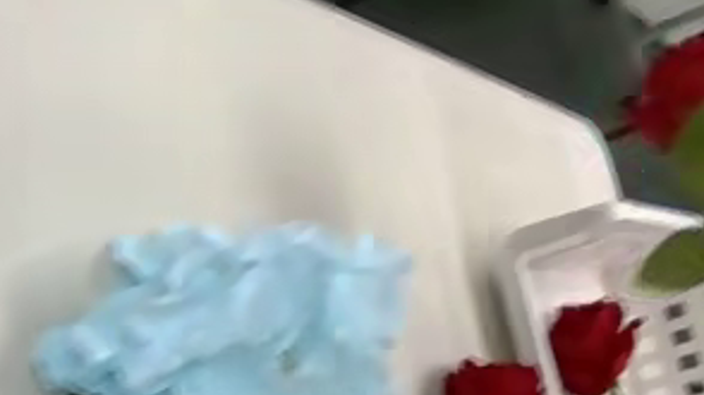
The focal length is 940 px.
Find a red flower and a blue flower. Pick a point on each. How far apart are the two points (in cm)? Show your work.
Red flower: at (587, 350), depth ≈ 72.9 cm
Blue flower: at (223, 360), depth ≈ 37.7 cm
Difference in the image plane ≈ 20.9 cm
Depth difference = 72.9 - 37.7 = 35.2 cm
Straight-line distance = √(difference in the image plane² + depth difference²) = √(20.9² + 35.2²) = 40.9 cm
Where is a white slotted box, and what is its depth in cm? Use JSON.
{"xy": [683, 389], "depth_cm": 91.2}
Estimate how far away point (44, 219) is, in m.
0.420
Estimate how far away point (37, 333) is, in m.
0.399
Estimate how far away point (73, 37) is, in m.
0.470
